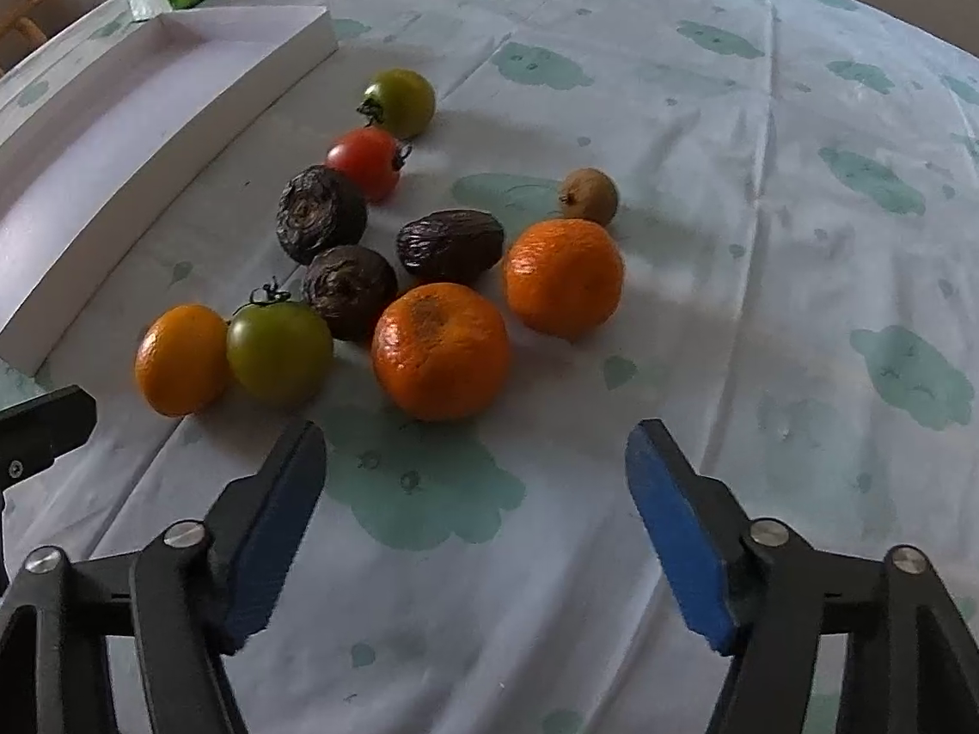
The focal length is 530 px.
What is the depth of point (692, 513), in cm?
7.8
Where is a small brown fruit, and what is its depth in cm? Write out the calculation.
Position in the image: (590, 197)
Edge pixels: (558, 188), (618, 201)
Apparent size = sqrt((618 - 558)**2 + (201 - 188)**2) = 61 px
Real size ~ 2.4 cm
Depth = focal length * real size / apparent size = 530 * 2.4 / 61 = 20.9 cm
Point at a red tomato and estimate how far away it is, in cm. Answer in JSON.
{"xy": [365, 154], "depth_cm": 21.1}
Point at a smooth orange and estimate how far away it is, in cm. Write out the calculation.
Position in the image: (442, 351)
Edge pixels: (371, 351), (510, 351)
Apparent size = 510 - 371 = 139 px
Real size ~ 4.1 cm
Depth = focal length * real size / apparent size = 530 * 4.1 / 139 = 15.6 cm
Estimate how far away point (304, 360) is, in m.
0.158
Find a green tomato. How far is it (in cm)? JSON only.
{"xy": [399, 100], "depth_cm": 23.4}
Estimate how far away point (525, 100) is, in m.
0.270
